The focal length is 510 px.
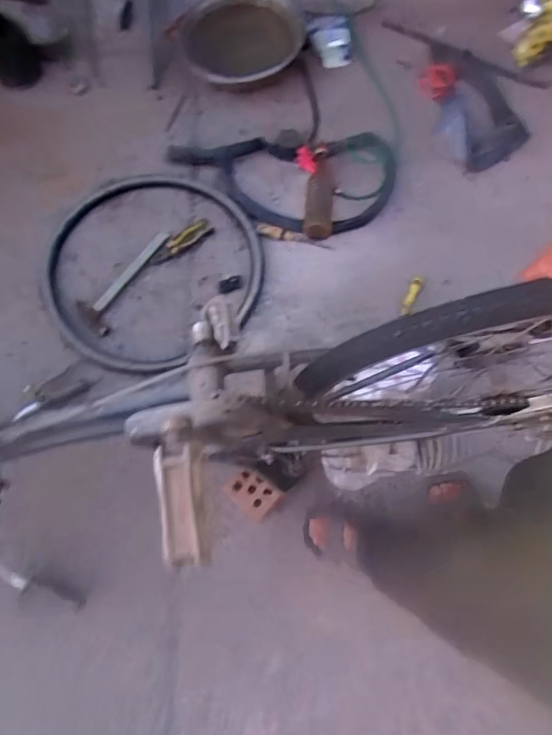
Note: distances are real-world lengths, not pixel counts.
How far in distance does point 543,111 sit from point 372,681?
1.645 meters

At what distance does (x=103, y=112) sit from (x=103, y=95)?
0.168ft

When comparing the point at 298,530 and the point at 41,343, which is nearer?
the point at 298,530

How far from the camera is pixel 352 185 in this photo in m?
1.469

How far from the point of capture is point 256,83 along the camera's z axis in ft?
4.970

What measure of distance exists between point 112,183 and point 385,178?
79.2cm

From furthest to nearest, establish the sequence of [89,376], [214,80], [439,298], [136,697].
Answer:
1. [214,80]
2. [439,298]
3. [89,376]
4. [136,697]

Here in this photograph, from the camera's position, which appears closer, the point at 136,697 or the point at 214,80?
the point at 136,697

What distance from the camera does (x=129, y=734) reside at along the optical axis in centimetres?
105.6

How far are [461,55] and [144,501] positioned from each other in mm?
1648

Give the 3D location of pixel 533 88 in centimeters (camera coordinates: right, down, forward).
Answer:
(80.9, -87.9, 159.5)

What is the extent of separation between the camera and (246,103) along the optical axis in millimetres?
1550

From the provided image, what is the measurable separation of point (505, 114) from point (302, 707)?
1696 millimetres

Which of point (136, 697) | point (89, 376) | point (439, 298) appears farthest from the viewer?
point (439, 298)

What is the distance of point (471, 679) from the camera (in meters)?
1.059

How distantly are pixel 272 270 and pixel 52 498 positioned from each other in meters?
0.793

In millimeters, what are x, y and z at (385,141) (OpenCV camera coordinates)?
(330, -679, 1523)

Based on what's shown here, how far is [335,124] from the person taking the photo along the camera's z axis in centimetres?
151.6

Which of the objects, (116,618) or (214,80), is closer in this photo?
(116,618)

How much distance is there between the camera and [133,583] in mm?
1138

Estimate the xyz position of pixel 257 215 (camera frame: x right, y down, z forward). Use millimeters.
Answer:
(-55, -445, 1485)

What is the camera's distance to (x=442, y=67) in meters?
1.594

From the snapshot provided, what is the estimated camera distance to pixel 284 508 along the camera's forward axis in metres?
1.182
